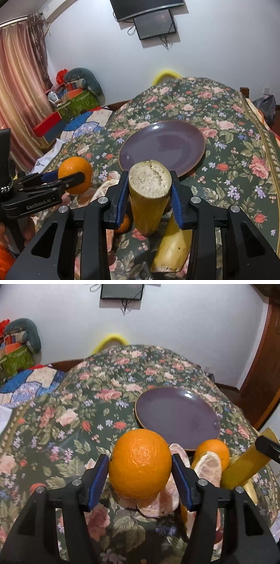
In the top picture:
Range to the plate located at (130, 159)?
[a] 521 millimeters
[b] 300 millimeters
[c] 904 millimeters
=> [b] 300 millimeters
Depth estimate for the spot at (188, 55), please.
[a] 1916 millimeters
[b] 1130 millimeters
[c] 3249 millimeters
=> [b] 1130 millimeters
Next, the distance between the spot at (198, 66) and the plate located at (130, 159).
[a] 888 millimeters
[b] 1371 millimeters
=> [b] 1371 millimeters
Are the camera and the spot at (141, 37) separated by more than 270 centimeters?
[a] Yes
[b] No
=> [b] No
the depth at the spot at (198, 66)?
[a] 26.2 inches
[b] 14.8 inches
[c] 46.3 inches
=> [c] 46.3 inches
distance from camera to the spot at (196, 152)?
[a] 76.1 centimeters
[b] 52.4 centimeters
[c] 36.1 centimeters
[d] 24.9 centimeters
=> [d] 24.9 centimeters
